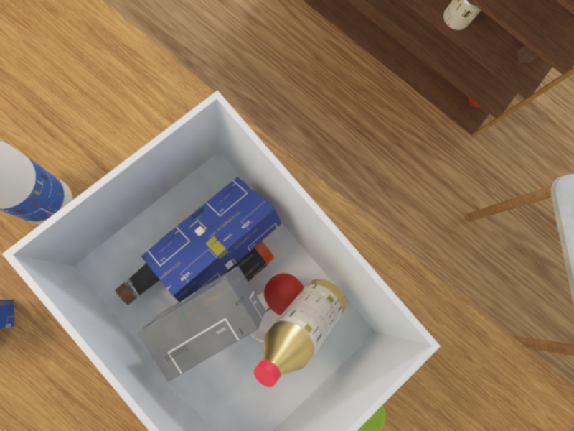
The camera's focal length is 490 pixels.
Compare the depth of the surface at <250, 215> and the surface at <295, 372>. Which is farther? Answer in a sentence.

Seen from the camera, of the surface at <250, 215> and the surface at <295, 372> the further one is the surface at <295, 372>.

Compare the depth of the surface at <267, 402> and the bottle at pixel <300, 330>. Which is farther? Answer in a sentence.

Seen from the camera, of the surface at <267, 402> and the bottle at pixel <300, 330> the further one is the surface at <267, 402>.

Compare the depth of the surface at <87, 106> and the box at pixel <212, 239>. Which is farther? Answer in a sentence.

Seen from the camera, of the surface at <87, 106> and the box at pixel <212, 239> the further one is the surface at <87, 106>.

